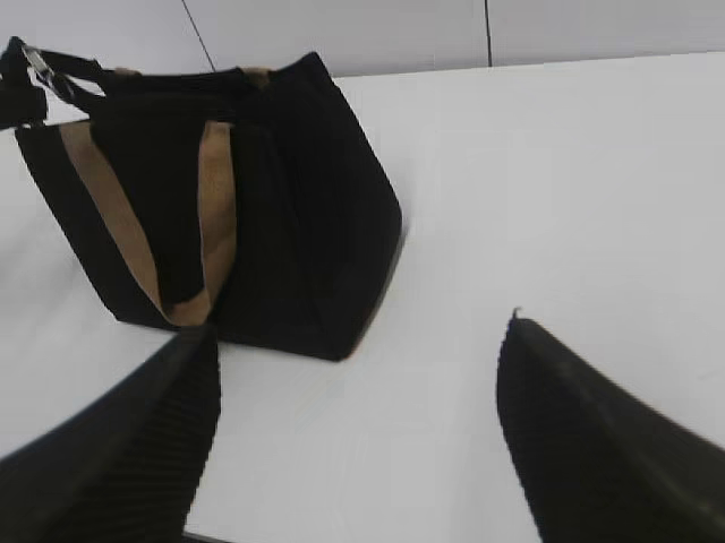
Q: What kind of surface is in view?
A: It is a plain, smooth white surface, like a tabletop.
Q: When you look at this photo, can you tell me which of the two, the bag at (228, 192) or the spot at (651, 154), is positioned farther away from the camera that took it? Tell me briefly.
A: My answer is the spot at (651, 154).
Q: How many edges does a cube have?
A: A cube has twelve edges.
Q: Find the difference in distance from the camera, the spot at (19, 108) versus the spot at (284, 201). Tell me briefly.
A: That's about 9 centimetres.
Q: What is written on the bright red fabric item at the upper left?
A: The fabric item is black, not red.
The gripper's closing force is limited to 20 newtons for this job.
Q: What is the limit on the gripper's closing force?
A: The closing force is limited to 20 newtons.
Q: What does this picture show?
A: A black fabric item that looks like a bag, with tan strips on it, lies on a white surface, with two dark gripper fingers in the foreground.
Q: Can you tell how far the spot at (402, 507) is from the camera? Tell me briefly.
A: The camera is 32 centimetres from the spot at (402, 507).
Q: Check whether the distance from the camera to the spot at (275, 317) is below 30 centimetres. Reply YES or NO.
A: NO.
